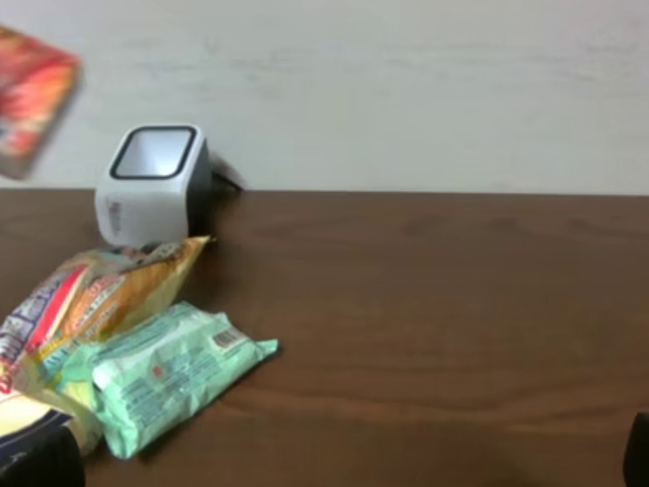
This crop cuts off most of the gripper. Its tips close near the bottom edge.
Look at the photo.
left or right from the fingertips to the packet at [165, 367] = left
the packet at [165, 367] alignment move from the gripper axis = 0.10 m to the left / 0.11 m down
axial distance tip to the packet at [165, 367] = 0.19 m
